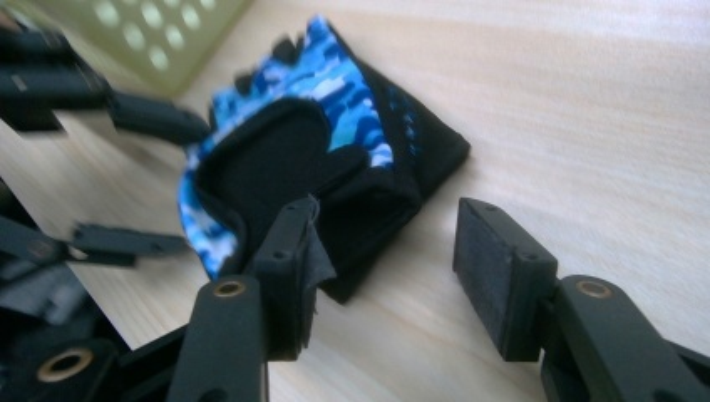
The surface at (541, 335) vs the surface at (432, 56), which is nearer the lens?
surface at (541, 335)

The surface at (600, 119) vs the surface at (69, 86), which is nearer the lens?
surface at (600, 119)

The surface at (318, 260) vs the surface at (439, 208), which is nearer the lens?
surface at (318, 260)

What is the depth value of the surface at (355, 322) (m)? A rough figure will do.
0.12

how far apart the surface at (439, 208) and the surface at (600, 119)
[m] A rough figure will do.
0.06

